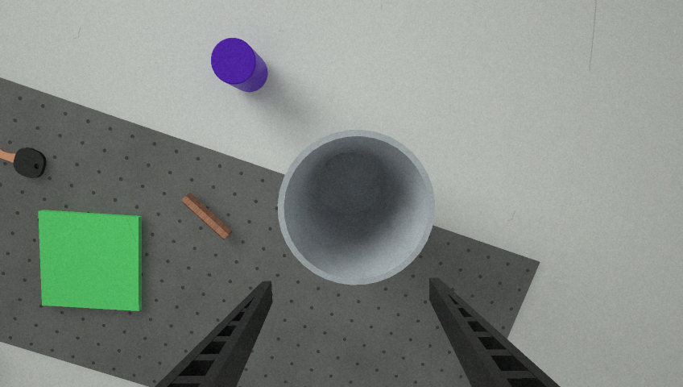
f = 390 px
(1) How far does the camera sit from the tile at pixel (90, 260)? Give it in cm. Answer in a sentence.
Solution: The tile at pixel (90, 260) lies at roughly 30 cm from the camera.
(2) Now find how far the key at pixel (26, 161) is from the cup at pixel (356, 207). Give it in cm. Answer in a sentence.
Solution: In the real scene, the cup at pixel (356, 207) and the key at pixel (26, 161) are separated by 25 cm, point to point.
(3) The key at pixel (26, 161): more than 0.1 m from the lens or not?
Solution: Yes.
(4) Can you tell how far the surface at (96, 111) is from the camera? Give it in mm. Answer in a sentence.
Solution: Relative to the camera, the surface at (96, 111) sits at a depth of 289 mm.
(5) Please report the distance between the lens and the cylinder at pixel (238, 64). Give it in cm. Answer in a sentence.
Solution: The estimated depth of the cylinder at pixel (238, 64) from the camera is 24 cm.
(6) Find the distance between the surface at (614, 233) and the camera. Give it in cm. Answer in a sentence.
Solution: The depth of the surface at (614, 233) is 31 cm.
